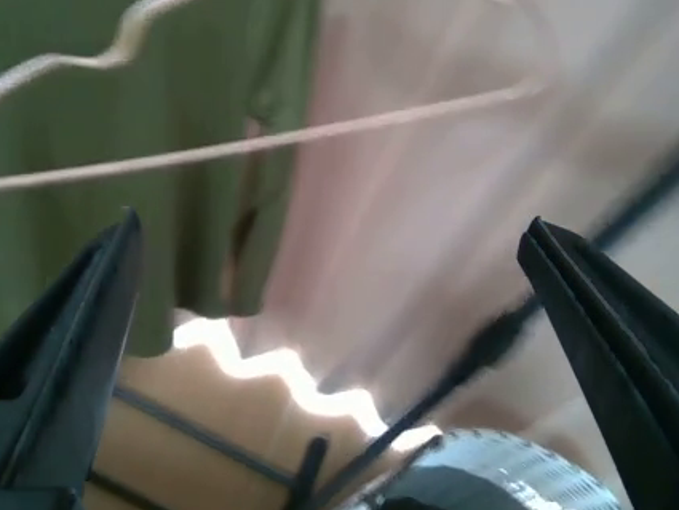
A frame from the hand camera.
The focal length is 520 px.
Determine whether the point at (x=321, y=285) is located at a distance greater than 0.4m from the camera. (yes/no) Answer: yes
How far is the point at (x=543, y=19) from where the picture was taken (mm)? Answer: 503mm
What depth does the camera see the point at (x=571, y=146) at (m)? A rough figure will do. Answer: 0.60m
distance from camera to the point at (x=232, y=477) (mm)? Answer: 1030mm
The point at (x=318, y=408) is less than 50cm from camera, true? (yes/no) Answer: no
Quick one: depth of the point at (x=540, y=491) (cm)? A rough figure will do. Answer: 85cm
